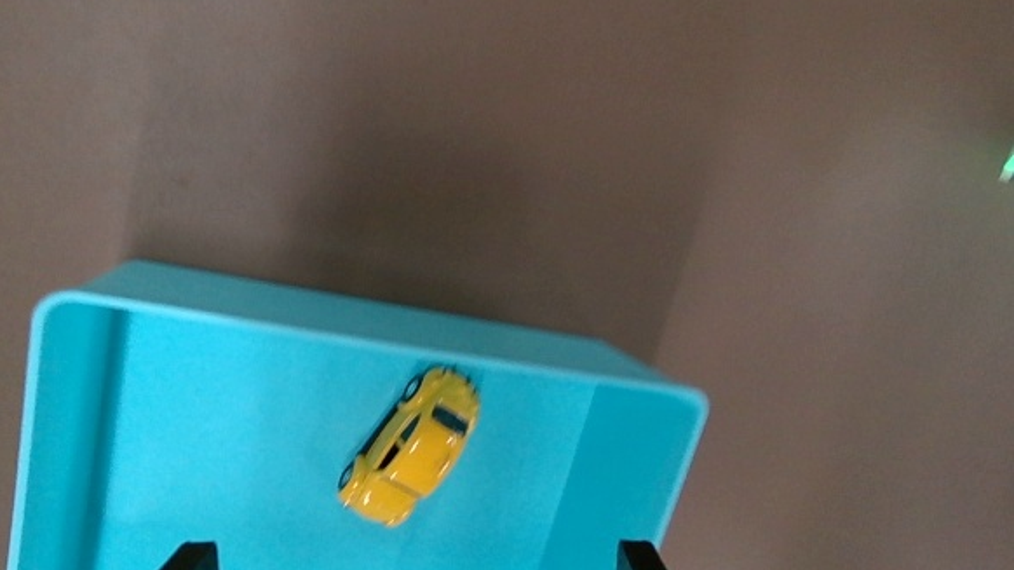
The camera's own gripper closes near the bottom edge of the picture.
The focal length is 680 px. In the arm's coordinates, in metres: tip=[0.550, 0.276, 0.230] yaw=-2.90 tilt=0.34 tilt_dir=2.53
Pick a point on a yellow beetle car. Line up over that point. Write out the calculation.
Yellow beetle car: at (415, 447)
Where the gripper would land: (361, 330)
Offset right in the picture ≈ 0.030 m
Offset up in the picture ≈ -0.099 m
Picture right, in the arm's axes = (cos(yaw), sin(yaw)) = (cos(-2.90), sin(-2.90)) = (-0.971, -0.239)
Picture up, in the arm's axes = (-sin(yaw), cos(yaw)) = (0.239, -0.971)
Move = offset right × picture right + offset up × picture up = 0.030 × (-0.971, -0.239) + (-0.099) × (0.239, -0.971) = (-0.053, 0.089) m
Target = tip + move = (0.550, 0.276) + (-0.053, 0.089) = (0.497, 0.365) m
Length of the move = √((-0.053)² + 0.089²) = 0.104 m
Lined up already (within 0.02 m)? 0.104 ≥ 0.02, so no
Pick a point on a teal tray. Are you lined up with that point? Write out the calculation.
Teal tray: at (199, 408)
Where the gripper would land: (361, 330)
Offset right in the picture ≈ -0.090 m
Offset up in the picture ≈ -0.074 m
Picture right, in the arm's axes = (cos(yaw), sin(yaw)) = (cos(-2.90), sin(-2.90)) = (-0.971, -0.239)
Picture up, in the arm's axes = (-sin(yaw), cos(yaw)) = (0.239, -0.971)
Move = offset right × picture right + offset up × picture up = -0.090 × (-0.971, -0.239) + (-0.074) × (0.239, -0.971) = (0.070, 0.093) m
Target = tip + move = (0.550, 0.276) + (0.070, 0.093) = (0.620, 0.369) m
Length of the move = √(0.070² + 0.093²) = 0.116 m
Lined up (within 0.02 m)? 0.116 ≥ 0.02, so no
